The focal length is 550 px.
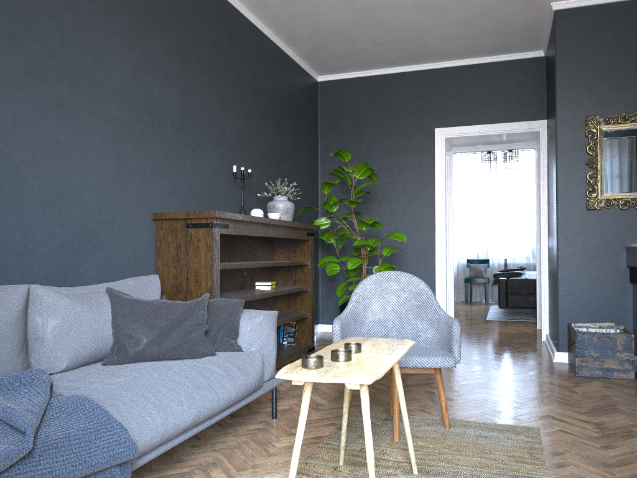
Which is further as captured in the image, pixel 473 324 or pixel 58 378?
pixel 473 324

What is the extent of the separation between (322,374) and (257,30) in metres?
4.07

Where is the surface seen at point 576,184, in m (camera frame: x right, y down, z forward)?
(2.14, -0.52, 4.58)

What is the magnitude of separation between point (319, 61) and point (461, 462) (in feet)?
15.5

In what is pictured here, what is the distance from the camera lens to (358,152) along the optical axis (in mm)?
6362

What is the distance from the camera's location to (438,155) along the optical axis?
19.8ft

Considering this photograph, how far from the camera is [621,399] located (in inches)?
134

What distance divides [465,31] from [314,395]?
3.70 meters

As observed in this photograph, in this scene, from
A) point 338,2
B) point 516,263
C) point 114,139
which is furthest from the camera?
point 516,263

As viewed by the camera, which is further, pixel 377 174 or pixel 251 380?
pixel 377 174

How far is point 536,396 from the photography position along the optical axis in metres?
3.48

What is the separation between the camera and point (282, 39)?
17.7ft

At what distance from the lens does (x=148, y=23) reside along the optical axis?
11.3 feet

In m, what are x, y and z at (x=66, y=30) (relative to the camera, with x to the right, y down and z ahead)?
(-1.28, -1.10, 2.81)

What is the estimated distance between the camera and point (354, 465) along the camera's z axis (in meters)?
2.36

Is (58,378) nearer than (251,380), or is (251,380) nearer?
(58,378)

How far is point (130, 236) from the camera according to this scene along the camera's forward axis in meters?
3.27

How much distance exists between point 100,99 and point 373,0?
2.57 metres

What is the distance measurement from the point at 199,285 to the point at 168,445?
1.46m

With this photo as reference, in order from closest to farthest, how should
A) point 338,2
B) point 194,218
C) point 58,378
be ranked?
point 58,378
point 194,218
point 338,2

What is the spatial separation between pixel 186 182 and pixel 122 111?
757 mm

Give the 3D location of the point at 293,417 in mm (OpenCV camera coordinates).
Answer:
(-140, 943, 3070)

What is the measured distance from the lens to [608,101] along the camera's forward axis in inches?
177
